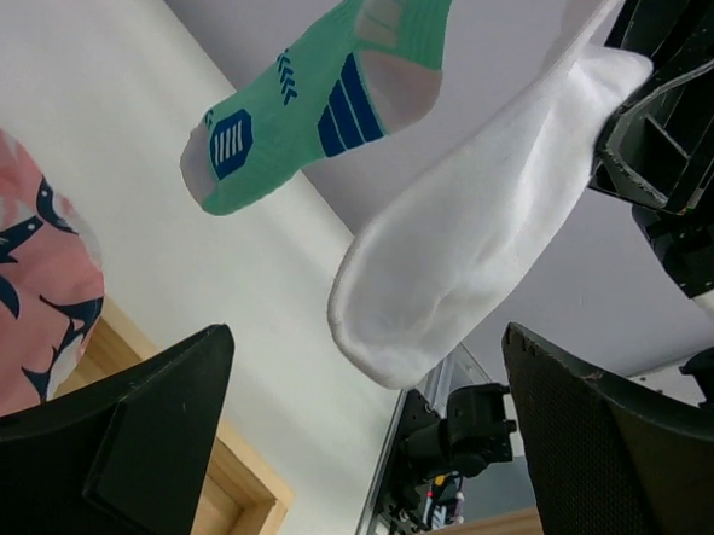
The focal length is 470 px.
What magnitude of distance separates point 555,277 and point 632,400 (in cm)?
74.3

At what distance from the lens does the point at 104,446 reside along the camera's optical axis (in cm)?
7.9

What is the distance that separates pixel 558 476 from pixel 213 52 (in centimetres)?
79.9

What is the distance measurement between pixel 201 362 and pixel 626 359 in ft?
2.846

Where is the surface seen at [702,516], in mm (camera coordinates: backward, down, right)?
(-59, 32, 44)

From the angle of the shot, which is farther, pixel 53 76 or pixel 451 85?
pixel 451 85

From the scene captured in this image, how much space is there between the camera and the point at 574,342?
0.822m

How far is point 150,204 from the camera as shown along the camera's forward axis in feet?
1.612

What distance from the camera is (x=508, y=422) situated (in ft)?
1.673

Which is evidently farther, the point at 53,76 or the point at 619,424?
the point at 53,76

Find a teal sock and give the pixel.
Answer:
(318, 105)

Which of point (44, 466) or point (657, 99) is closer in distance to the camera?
point (44, 466)

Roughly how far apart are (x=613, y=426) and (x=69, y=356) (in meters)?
0.322

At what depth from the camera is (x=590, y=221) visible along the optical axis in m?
0.717

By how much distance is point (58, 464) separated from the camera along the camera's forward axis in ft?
0.222

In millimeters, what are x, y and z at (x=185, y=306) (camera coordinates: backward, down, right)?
(-465, 38, -169)

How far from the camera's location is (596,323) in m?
0.794

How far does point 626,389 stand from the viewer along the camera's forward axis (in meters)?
0.091
